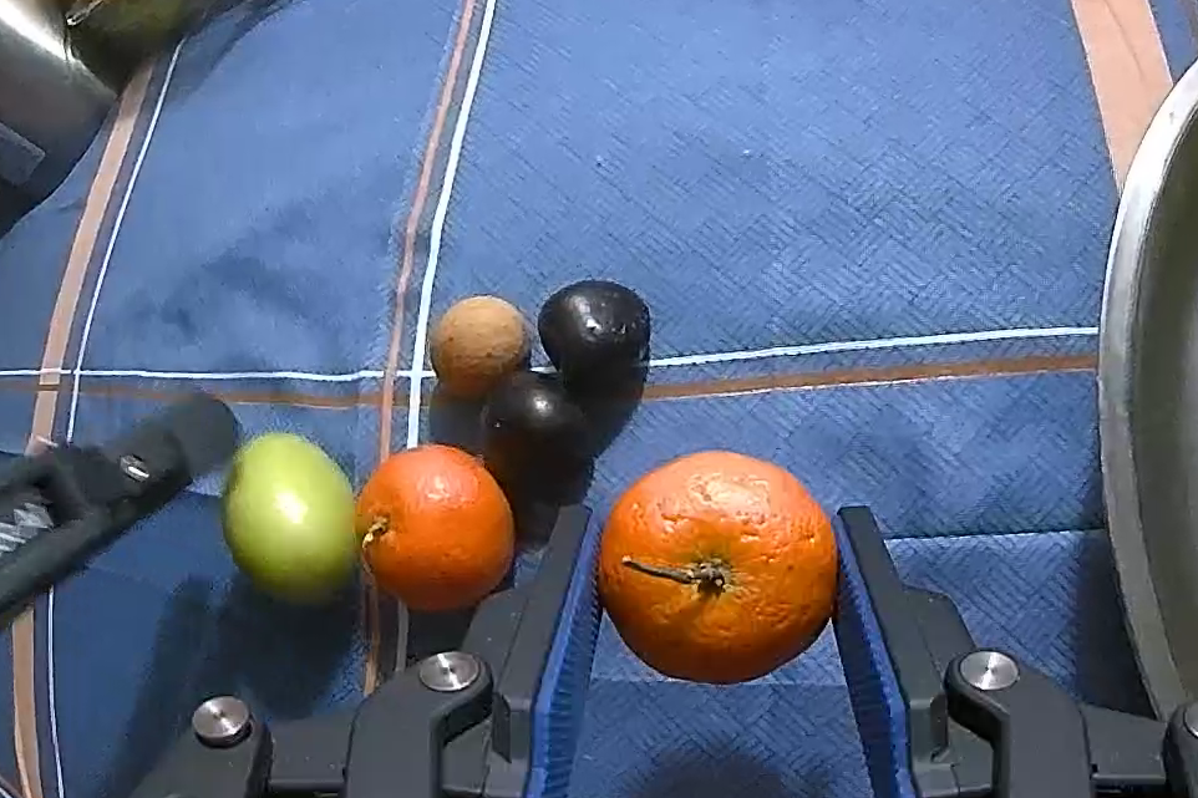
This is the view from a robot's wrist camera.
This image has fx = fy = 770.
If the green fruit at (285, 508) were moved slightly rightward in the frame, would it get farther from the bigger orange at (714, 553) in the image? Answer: no
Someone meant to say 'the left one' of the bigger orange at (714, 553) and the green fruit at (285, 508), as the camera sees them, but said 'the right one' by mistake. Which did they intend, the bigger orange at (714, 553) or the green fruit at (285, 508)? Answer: the green fruit
